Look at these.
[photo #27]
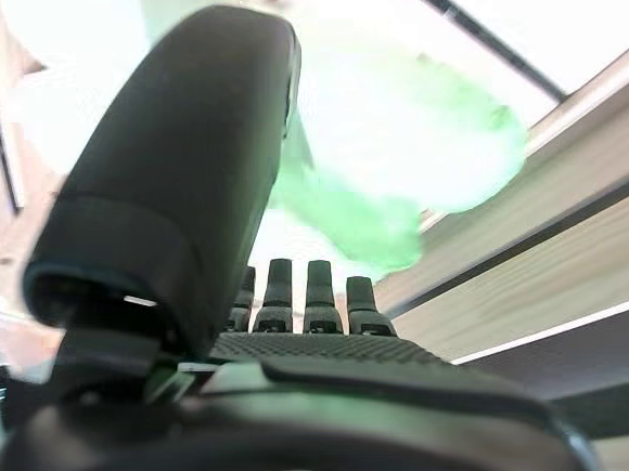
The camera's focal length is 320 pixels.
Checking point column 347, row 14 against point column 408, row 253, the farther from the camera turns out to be point column 408, row 253.
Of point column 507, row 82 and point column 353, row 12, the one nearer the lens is point column 353, row 12.
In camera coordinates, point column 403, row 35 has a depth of 20.8 centimetres.
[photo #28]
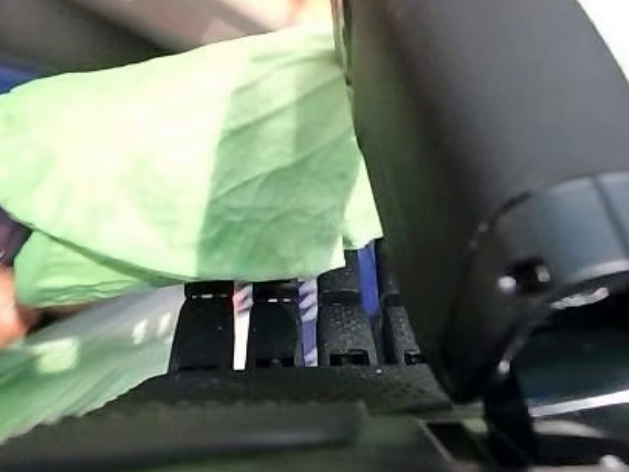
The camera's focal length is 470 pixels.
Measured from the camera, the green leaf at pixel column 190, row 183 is 12.7 centimetres away.
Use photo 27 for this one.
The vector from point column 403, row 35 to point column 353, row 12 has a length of 3.3 centimetres.
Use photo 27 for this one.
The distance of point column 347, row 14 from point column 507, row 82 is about 11.9 centimetres.
